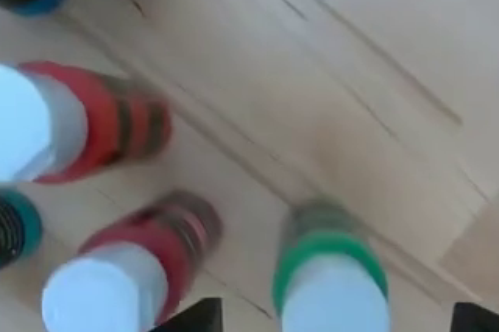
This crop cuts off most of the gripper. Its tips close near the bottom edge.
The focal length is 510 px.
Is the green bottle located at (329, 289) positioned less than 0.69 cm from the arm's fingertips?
no
